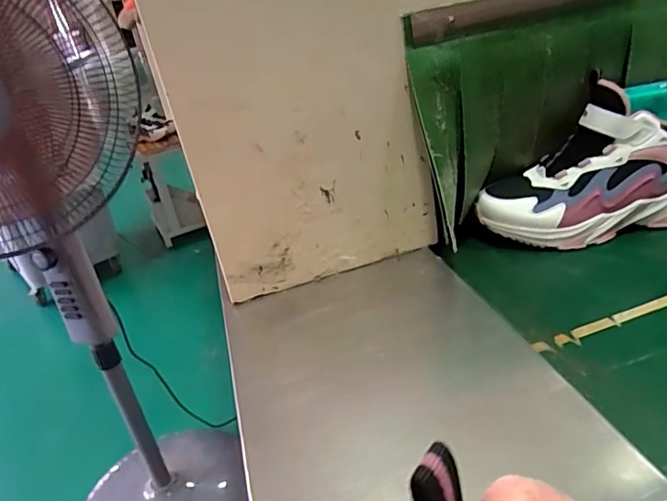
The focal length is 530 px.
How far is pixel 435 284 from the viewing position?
52.8 cm

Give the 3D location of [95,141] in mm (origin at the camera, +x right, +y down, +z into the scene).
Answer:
(-421, -193, 932)

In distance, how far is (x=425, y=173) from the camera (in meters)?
0.56

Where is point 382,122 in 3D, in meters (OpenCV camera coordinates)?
(0.048, -0.125, 0.517)

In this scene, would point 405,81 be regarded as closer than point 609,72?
Yes

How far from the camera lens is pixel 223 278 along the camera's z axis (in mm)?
548

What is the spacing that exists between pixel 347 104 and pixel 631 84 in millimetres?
332

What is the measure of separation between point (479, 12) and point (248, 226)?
11.94 inches

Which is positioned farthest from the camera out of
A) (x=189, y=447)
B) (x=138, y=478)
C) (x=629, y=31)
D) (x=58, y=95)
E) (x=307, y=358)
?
(x=189, y=447)

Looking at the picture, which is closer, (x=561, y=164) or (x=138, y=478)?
(x=561, y=164)

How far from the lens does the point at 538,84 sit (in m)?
0.55

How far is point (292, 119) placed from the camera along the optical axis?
494mm

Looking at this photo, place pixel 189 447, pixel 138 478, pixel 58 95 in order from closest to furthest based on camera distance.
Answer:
pixel 58 95
pixel 138 478
pixel 189 447

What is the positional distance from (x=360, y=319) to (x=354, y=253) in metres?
0.09

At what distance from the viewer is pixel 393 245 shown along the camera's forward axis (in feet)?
1.90

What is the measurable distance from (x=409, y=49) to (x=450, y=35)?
4.4 cm

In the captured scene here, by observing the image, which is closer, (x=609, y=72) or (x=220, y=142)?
(x=220, y=142)

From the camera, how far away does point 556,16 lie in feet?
1.69

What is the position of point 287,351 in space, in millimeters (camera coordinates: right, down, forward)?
(-41, 89, 468)

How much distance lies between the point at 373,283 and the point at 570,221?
0.23 m

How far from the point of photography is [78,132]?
0.90 meters

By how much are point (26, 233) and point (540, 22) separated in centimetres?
79.2

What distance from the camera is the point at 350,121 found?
1.655 ft
